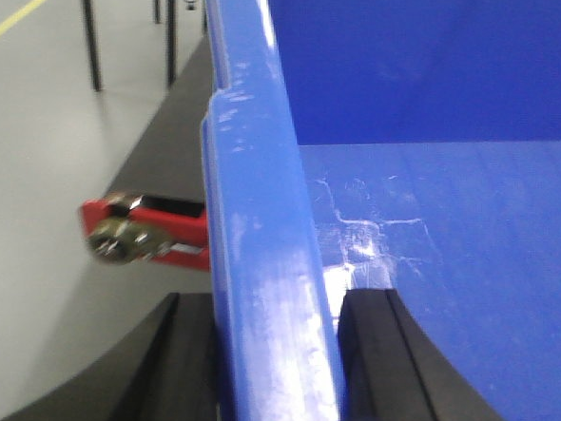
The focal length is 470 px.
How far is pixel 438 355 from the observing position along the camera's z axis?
8.4 cm

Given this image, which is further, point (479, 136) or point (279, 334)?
point (479, 136)

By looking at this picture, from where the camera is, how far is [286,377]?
8.8 cm

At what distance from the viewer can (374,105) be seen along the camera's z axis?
0.295 meters

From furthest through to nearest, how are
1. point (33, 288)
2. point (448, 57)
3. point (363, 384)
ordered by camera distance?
point (33, 288), point (448, 57), point (363, 384)

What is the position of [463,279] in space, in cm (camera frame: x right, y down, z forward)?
(11.3, 4.3, 29.8)

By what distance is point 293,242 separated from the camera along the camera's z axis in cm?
10.8

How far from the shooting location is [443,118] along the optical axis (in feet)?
1.043

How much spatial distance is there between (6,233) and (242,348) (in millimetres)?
1157

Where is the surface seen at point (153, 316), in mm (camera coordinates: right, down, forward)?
(-25, 21, 95)

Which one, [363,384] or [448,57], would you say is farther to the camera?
[448,57]

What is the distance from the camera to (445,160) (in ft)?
1.112

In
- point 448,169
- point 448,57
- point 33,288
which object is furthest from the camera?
point 33,288

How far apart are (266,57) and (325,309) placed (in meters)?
0.069

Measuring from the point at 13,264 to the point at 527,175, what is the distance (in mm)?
1095

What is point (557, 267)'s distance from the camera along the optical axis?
1.027 feet

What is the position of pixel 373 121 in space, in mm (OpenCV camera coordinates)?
(62, -60, 313)

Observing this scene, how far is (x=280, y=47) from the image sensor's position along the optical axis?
230 mm

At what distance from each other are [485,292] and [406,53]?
153 millimetres

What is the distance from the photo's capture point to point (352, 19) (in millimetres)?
238

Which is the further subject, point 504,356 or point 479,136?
point 479,136

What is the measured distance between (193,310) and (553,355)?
0.870ft

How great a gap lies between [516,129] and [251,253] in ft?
0.981
